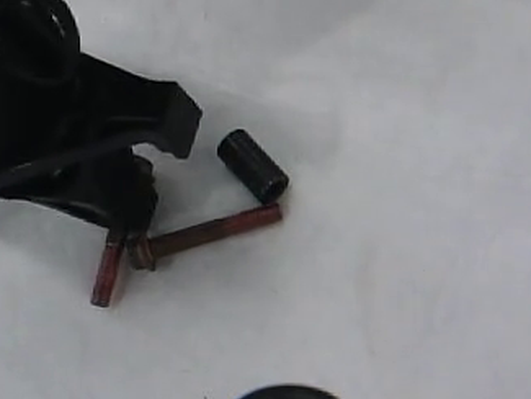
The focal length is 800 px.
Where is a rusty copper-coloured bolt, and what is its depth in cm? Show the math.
Pixel: (144, 251)
Opposite edges: (129, 257), (282, 219)
Apparent span = sqrt((282 - 129)^2 + (257 - 219)^2) = 158 px
Actual span: about 7.4 cm
Distance from the camera = focal length * actual span / apparent span = 800 * 7.4 / 158 = 37.5 cm
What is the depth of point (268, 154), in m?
0.39
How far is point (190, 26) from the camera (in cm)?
41.5
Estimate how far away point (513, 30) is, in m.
0.38
